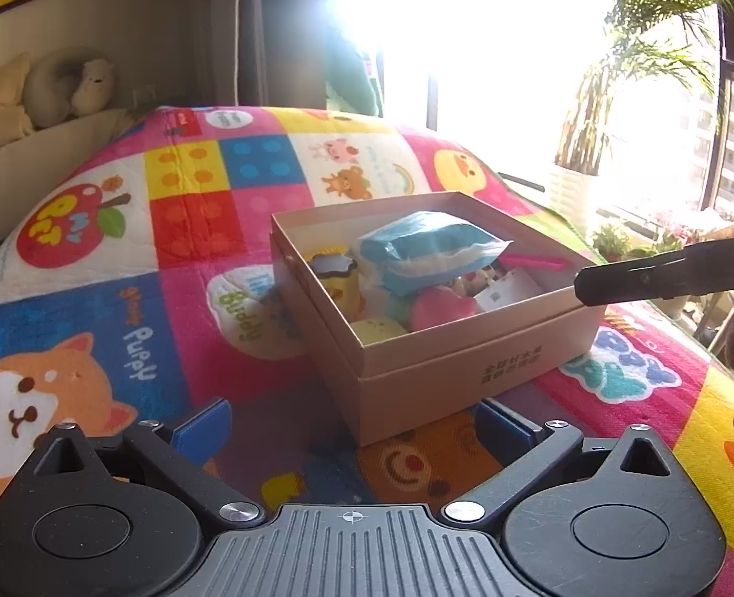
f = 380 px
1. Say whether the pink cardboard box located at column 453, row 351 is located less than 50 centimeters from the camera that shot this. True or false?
True
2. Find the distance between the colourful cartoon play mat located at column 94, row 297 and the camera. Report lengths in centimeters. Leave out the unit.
29.1
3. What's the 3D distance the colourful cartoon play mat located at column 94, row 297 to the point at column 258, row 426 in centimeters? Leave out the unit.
22.1
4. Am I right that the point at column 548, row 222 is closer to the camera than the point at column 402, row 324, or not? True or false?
False
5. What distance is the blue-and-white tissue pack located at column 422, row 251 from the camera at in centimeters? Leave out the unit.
22.1
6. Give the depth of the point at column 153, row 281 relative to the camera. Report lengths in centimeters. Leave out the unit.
32.7
